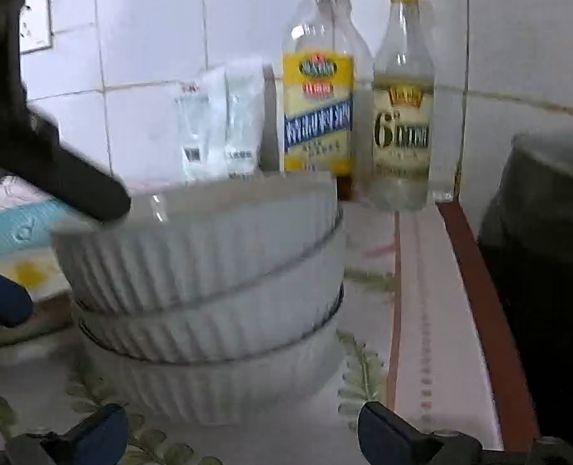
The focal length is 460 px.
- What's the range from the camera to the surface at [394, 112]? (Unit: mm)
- 461 millimeters
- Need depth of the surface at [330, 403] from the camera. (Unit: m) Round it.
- 0.21 meters
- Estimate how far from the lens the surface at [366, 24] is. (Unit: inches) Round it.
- 19 inches
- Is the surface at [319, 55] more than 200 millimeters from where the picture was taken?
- yes
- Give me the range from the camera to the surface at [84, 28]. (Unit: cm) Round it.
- 55 centimeters
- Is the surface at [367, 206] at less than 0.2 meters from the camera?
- no
